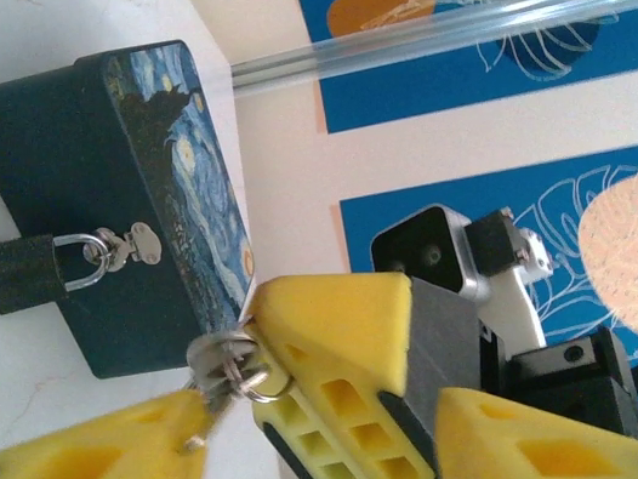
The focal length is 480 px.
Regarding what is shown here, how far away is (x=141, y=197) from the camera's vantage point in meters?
0.22

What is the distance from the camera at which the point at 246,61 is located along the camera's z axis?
75.7cm

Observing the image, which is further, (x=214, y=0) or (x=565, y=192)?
(x=565, y=192)

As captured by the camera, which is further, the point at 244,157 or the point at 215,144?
the point at 244,157

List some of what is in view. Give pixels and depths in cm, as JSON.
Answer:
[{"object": "small dark padlock", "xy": [13, 273], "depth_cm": 20.7}, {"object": "swirl-painted tin box", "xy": [106, 188], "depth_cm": 22.0}]

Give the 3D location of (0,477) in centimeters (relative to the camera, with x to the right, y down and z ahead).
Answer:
(-4.2, 3.1, 6.1)

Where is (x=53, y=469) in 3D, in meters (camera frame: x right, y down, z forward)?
(-0.038, 0.033, 0.068)

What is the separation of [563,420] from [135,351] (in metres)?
0.23

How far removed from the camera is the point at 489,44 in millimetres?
743

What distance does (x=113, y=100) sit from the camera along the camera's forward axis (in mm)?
204

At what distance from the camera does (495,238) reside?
0.634 ft

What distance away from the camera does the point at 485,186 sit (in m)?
0.70

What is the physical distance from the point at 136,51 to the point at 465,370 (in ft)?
0.69

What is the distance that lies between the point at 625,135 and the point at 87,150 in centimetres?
73.3

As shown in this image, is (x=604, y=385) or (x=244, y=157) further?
(x=244, y=157)

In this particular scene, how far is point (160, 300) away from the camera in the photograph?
24.6 cm

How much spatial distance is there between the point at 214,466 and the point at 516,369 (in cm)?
33.2

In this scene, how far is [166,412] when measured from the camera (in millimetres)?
80
